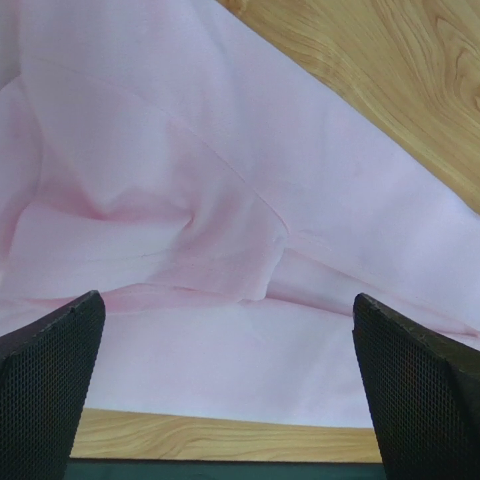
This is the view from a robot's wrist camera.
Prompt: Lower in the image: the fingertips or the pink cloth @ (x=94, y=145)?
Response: the fingertips

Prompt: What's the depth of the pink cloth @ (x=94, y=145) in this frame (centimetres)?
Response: approximately 21.0 cm

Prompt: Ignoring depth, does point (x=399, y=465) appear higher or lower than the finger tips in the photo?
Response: lower

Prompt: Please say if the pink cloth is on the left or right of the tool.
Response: left

